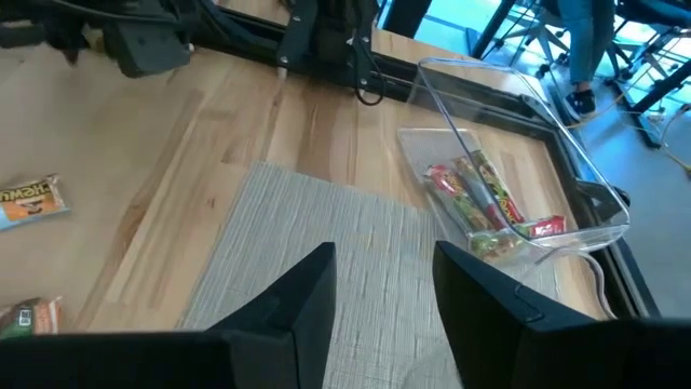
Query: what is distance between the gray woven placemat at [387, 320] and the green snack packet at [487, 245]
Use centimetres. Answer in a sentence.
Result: The segment joining the gray woven placemat at [387, 320] and the green snack packet at [487, 245] has a length of 12.6 cm.
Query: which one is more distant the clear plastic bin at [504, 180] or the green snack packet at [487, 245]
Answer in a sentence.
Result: Between the clear plastic bin at [504, 180] and the green snack packet at [487, 245], the greater distance from the camera belongs to the clear plastic bin.
